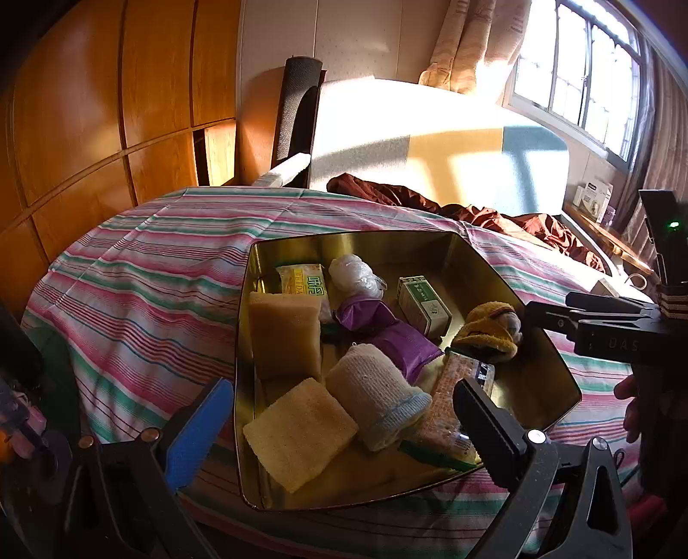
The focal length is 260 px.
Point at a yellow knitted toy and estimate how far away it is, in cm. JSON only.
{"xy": [489, 331], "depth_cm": 22.5}
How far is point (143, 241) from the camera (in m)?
0.398
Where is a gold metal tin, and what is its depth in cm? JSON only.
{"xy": [344, 236], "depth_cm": 32.0}
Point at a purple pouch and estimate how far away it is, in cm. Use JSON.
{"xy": [387, 331], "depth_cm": 23.2}
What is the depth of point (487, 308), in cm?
24.2
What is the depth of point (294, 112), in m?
0.919
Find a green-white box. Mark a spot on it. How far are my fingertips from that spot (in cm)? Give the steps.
Where the fingertips would meet: pixel (341, 369), depth ≈ 13.1 cm
Green-white box: pixel (424, 305), depth ≈ 25.9 cm
Ahead = object depth − fingertip depth = 25.9 − 13.1 = 12.8 cm
Right of the fingertips ≈ 8.3 cm
Down from the fingertips ≈ -3.0 cm
Total distance = √(ahead² + right² + down²) = √(12.8² + 8.3² + (-3.0)²) = 15.5 cm
